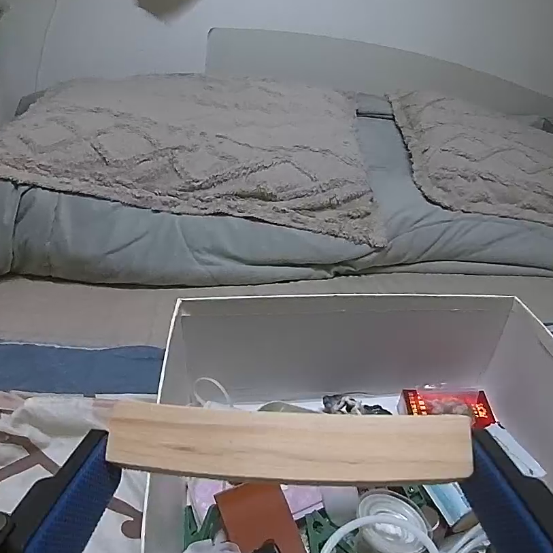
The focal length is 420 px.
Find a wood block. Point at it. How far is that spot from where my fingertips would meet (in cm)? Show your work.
Where the fingertips would meet: pixel (283, 426), depth ≈ 13.1 cm
Wood block: pixel (237, 445), depth ≈ 10.0 cm
Forward = object depth − fingertip depth = 10.0 − 13.1 = -3.1 cm
Right of the fingertips ≈ -1.1 cm
Down from the fingertips ≈ -0.3 cm
Distance = √(forward² + right² + down²) = √((-3.1)² + (-1.1)² + (-0.3)²) = 3.3 cm
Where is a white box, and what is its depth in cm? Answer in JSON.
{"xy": [373, 343], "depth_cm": 35.7}
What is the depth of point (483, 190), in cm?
72.3
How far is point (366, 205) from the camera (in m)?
0.67
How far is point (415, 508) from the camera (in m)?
0.26
